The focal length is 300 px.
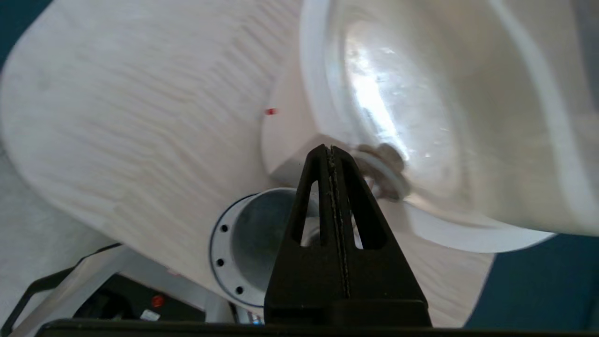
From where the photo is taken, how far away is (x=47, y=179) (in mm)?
331

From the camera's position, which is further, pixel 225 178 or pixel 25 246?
pixel 25 246

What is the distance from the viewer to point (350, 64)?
0.515 feet

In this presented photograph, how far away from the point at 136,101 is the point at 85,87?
0.184 ft

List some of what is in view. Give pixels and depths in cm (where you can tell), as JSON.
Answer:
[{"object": "cup", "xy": [255, 238]}, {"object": "tap", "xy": [381, 169], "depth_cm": 14.0}]

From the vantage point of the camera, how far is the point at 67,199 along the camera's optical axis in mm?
334

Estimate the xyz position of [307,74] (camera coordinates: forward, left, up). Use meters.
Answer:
(0.150, -0.004, 0.046)

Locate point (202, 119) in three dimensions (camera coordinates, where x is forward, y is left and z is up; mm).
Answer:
(374, 117, 60)

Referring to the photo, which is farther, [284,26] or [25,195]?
[25,195]

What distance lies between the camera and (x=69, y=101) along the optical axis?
13.58 inches

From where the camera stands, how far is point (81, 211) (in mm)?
335

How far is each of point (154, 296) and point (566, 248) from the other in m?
1.124

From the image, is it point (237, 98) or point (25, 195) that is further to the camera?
point (25, 195)

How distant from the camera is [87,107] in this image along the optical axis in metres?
0.348

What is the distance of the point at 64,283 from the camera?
29.74 inches

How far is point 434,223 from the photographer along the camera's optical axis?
153 mm

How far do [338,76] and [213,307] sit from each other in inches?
32.43

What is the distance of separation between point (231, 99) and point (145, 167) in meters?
0.130
